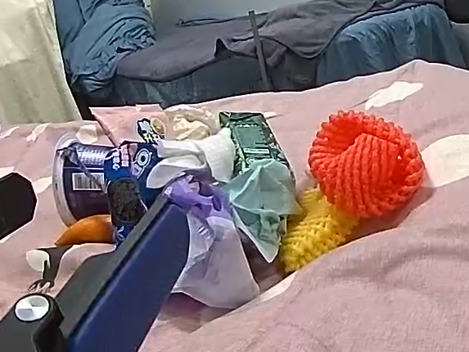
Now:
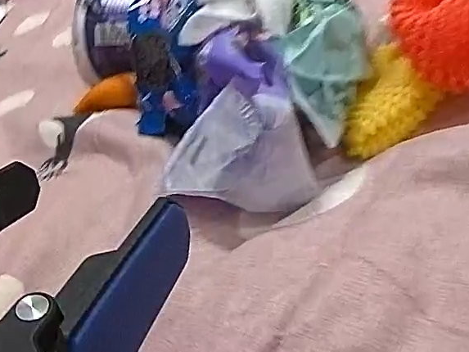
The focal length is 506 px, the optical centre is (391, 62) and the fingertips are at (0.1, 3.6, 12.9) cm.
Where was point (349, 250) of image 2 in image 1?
[280, 320]
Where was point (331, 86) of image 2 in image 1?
[267, 218]
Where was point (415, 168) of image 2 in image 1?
[330, 269]
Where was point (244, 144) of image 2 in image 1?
[201, 252]
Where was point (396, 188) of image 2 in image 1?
[316, 284]
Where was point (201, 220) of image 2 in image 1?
[171, 315]
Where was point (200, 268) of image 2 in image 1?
[171, 342]
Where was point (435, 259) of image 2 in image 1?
[343, 323]
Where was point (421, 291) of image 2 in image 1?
[332, 342]
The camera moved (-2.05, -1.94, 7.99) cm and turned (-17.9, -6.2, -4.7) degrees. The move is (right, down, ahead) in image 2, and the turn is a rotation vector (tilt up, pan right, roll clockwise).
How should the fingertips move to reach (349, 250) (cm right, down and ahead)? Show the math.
Match in image 1: (280, 320)
Lens distortion: too large to triangulate
Depth ≈ 17.2 cm
Right of the camera ≈ -1.5 cm
Down from the camera ≈ 6.7 cm
Offset = (right, down, depth) − fingertips = (-1.5, 6.7, 17.2) − (0.1, 3.6, 12.9) = (-1.6, 3.1, 4.3) cm
Between the fingers? no
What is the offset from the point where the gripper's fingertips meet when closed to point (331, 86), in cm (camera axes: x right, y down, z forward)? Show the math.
Match in image 1: (267, 218)
Lens distortion: too large to triangulate
Depth ≈ 28.0 cm
Right of the camera = (x − centre x) × depth / focal length = (331 − 391) × 28.0 / 506 = -3.3 cm
Down from the camera = (y − centre y) × depth / focal length = (86 − 62) × 28.0 / 506 = 1.3 cm
Offset = (right, down, depth) − fingertips = (-3.3, 1.3, 28.0) − (0.1, 3.6, 12.9) = (-3.4, -2.3, 15.1) cm
Between the fingers? no
